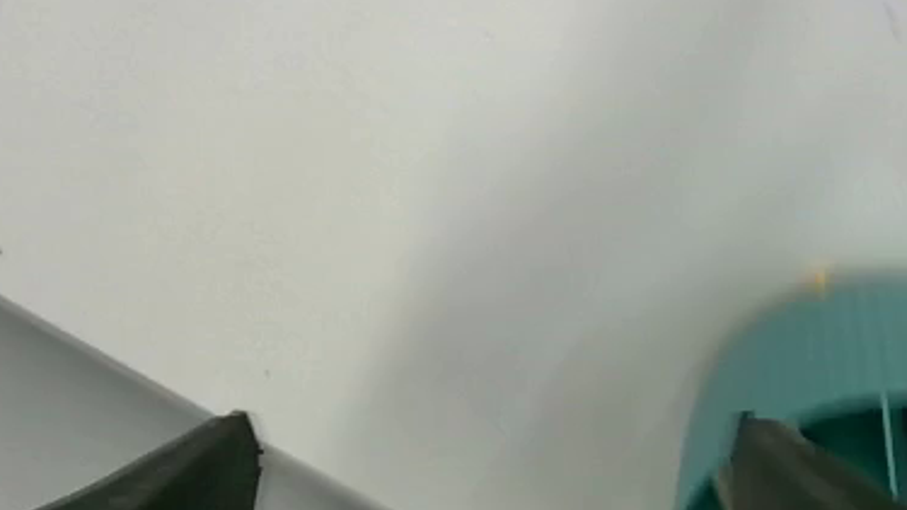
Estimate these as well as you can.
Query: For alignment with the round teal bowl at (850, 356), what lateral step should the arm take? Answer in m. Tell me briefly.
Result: 0.101 metres to the right or so.
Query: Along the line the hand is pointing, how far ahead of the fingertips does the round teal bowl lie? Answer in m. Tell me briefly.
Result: Close to 0.090 metres.
